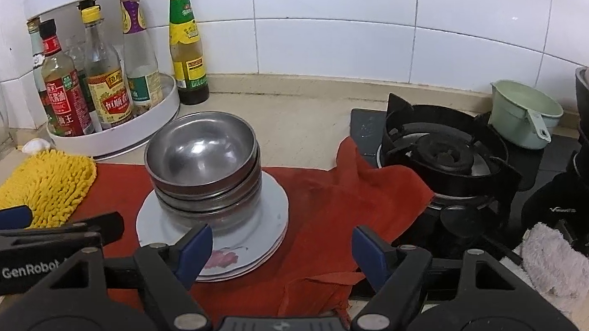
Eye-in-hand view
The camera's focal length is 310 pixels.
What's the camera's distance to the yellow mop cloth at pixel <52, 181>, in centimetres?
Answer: The depth of the yellow mop cloth at pixel <52, 181> is 42.7 centimetres.
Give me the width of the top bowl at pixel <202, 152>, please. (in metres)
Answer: The estimated width of the top bowl at pixel <202, 152> is 0.112 metres.
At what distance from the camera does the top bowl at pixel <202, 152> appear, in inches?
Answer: The camera is separated from the top bowl at pixel <202, 152> by 12.8 inches.
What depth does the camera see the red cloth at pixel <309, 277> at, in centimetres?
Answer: Measured from the camera, the red cloth at pixel <309, 277> is 27.4 centimetres away.
